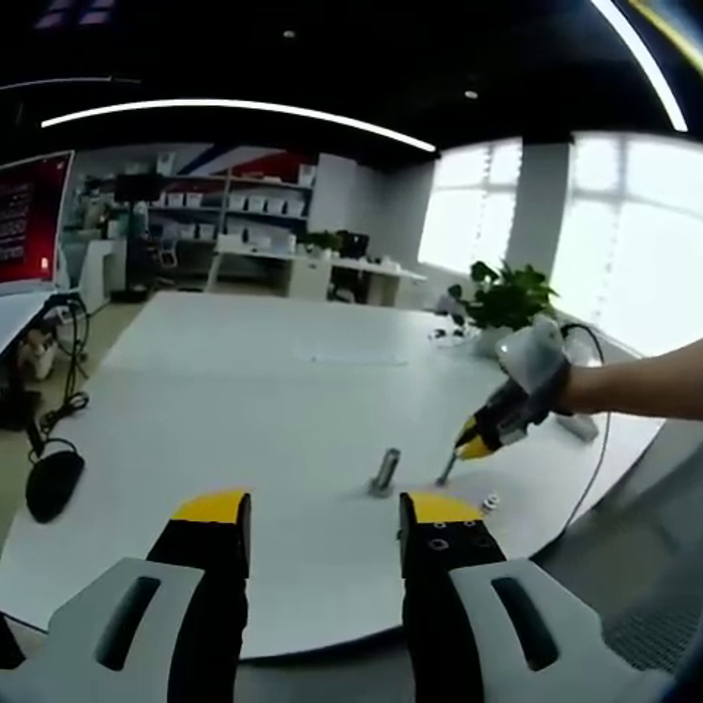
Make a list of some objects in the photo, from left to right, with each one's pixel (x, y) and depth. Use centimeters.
white desk: [101, 271], 295.0 cm
computer monitor: [129, 188], 297.5 cm
white desk: [308, 279], 310.7 cm
green potted plant: [324, 240], 342.9 cm
computer monitor: [353, 245], 383.4 cm
metal cylinder: [380, 485], 37.1 cm
green potted plant: [504, 300], 92.0 cm

